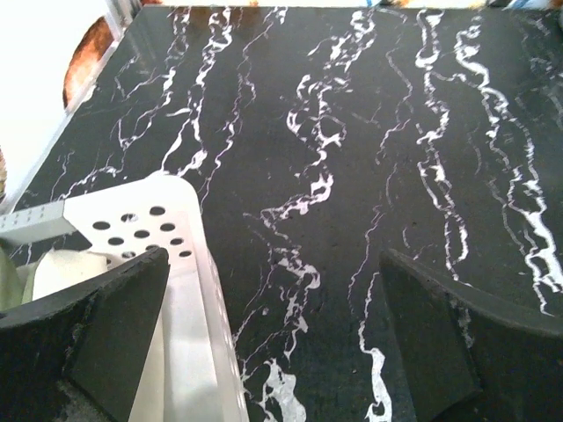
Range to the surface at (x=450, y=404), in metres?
0.090
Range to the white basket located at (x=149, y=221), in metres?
0.183
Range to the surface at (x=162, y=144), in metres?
0.304
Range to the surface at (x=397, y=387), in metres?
0.190
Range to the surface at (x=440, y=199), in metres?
0.252
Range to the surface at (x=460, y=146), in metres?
0.276
